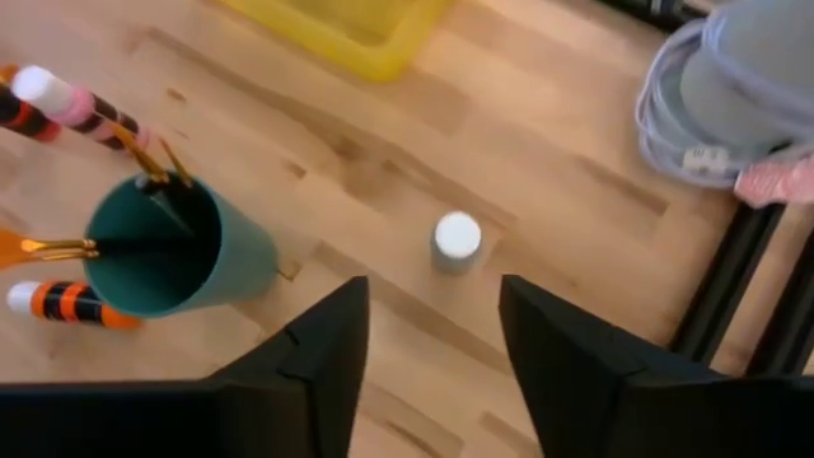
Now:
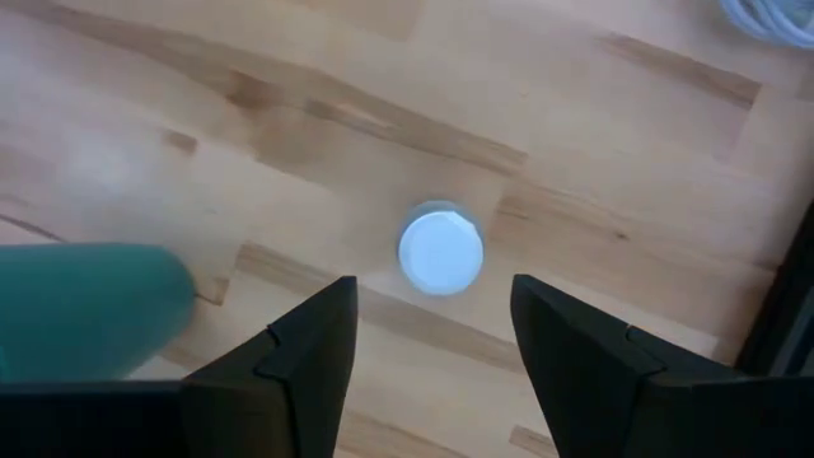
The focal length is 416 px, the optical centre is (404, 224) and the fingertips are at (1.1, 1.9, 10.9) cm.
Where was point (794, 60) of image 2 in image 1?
[688, 191]
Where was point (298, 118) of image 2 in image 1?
[375, 170]
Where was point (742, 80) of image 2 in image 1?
[658, 199]
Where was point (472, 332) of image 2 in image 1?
[467, 334]
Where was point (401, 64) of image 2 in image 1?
[446, 149]
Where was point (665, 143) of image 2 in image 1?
[608, 228]
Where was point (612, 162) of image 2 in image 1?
[572, 234]
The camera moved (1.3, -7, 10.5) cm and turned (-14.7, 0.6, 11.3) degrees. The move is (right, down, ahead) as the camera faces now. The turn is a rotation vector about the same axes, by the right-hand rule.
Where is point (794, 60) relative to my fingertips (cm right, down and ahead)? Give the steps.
Same point in image 1: (688, 191)
Lens distortion: small
Corrected for the turn = (688, 191) rotated by (14.7, -0.6, -11.3) degrees = (679, 20)
Disparity in x = 679 - 794 = -115 px
Pixels from centre = 679 - 404 = 275 px
Depth = (focal length * move right - pixels from centre * move ahead) / disparity = (416 * 1.3 - 275 * 10.5) / (-115) = (540.8 - 2887.5) / (-115) = -2346.7 / (-115) = 20.4 cm
Right of the camera ≈ 19.3 cm
Down from the camera ≈ -8.1 cm
Offset = (right, down, depth) - fingertips = (19.3, -8.1, 20.4) - (1.1, 1.9, 10.9) = (18.2, -10.0, 9.5) cm
Between the fingers? no
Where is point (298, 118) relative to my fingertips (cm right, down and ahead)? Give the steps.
Same point in image 1: (375, 170)
Lens distortion: small
Corrected for the turn = (375, 170) rotated by (14.7, -0.6, -11.3) degrees = (347, 64)
Disparity in y = 64 - 118 = -54 px
Pixels from centre = 64 - 224 = -160 px
Depth = (focal length * move down - pixels from centre * move ahead) / disparity = (416 * (-7) - (-160) * 10.5) / (-54) = (-2912 - (-1680)) / (-54) = -1232 / (-54) = 22.8 cm
Right of the camera = (x - centre x) * depth / focal length = (298 - 404) * 22.8 / 416 = -5.8 cm
Down from the camera = (y - centre y) * depth / focal length = (118 - 224) * 22.8 / 416 = -5.8 cm
Offset = (right, down, depth) - fingertips = (-5.8, -5.8, 22.8) - (1.1, 1.9, 10.9) = (-6.9, -7.7, 11.9) cm
Between the fingers? no
